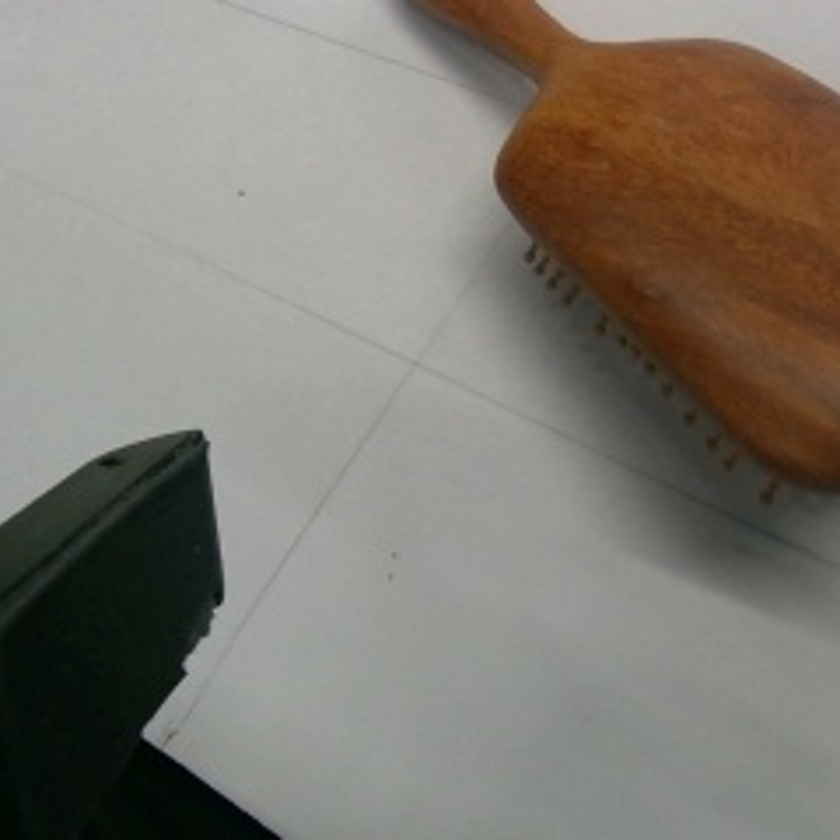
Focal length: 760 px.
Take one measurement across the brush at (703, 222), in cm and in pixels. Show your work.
Actual span ≈ 8.1 cm
Endpoints: (595, 331), (835, 91)
Span in pixels = √((835 − 595)² + (331 − 91)²) = 339 px
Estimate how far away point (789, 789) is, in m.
0.160
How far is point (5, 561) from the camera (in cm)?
6.3
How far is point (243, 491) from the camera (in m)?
0.195
